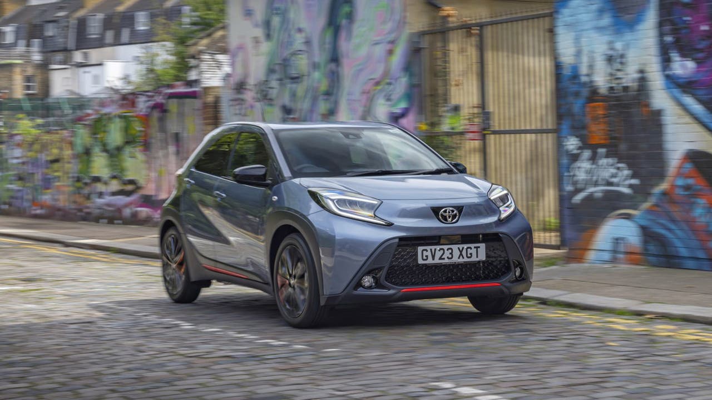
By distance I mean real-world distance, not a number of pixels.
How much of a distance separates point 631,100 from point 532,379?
6.17 m

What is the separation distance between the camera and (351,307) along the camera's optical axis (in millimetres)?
9250

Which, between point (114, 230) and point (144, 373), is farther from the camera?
point (114, 230)

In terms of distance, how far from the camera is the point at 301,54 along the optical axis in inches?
711

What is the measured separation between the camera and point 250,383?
19.8 ft

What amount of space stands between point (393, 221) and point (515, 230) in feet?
3.22

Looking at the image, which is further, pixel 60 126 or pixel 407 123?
pixel 60 126

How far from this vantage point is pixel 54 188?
923 inches

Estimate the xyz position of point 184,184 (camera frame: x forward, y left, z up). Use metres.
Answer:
(9.85, 1.56, 0.14)

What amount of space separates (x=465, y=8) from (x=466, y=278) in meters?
8.79

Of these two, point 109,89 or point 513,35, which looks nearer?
point 513,35

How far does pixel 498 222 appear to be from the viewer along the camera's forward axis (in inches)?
307

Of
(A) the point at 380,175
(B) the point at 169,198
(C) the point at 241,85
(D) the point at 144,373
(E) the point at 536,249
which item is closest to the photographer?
(D) the point at 144,373

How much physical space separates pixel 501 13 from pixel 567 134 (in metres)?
4.80

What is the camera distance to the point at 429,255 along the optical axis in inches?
297

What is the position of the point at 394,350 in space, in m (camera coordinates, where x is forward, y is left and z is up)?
(6.93, -0.24, -0.96)

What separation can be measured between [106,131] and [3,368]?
15520 millimetres

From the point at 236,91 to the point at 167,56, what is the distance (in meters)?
24.5

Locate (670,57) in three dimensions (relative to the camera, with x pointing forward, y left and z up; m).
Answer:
(10.94, -3.16, 1.44)

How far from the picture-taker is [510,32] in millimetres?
13891

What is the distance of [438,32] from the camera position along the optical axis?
14.9 metres

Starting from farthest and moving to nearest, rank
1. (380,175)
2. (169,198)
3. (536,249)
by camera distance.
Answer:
(536,249) → (169,198) → (380,175)

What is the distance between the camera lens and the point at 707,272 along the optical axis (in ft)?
35.3
